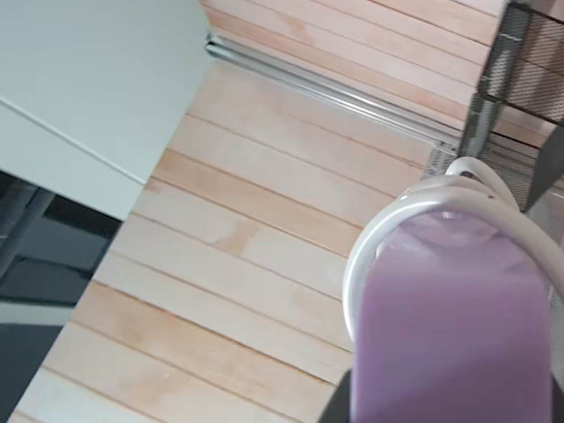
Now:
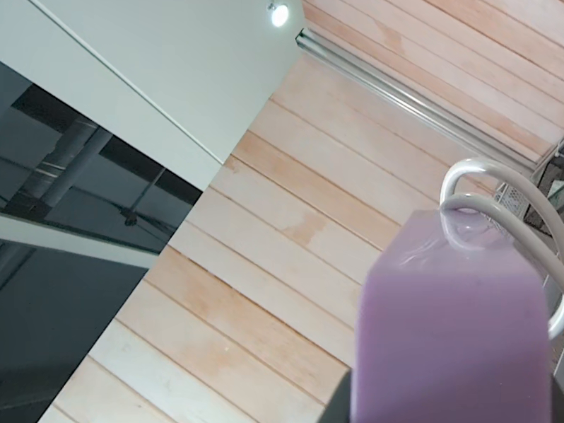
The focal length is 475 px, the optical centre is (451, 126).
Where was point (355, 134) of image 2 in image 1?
[277, 134]
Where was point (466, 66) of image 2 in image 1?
[371, 42]
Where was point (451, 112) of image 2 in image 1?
[373, 95]
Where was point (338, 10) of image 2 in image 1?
[239, 10]
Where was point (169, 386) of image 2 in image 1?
out of view
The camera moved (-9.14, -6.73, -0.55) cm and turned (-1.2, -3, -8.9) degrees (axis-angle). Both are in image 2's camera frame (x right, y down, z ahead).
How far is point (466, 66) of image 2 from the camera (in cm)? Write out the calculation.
In image 1: (371, 42)
Lens distortion: small, but non-square pixels can throw off triangulation
Depth ≈ 78.2 cm
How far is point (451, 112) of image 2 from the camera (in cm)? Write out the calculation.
In image 1: (373, 95)
Lens distortion: small
Corrected for the turn = (373, 95) rotated by (1.2, 3, 8.9) degrees = (405, 76)
Parallax in x = 405 - 451 = -46 px
Pixels from centre = 405 - 451 = -46 px
Depth = (focal length × move right - pixels from centre × move ahead) / parallax = (475 × (-9.14) - (-46) × (-0.55)) / (-46) = (-4341.5 - 25.3) / (-46) = -4366.8 / (-46) = 94.9 cm
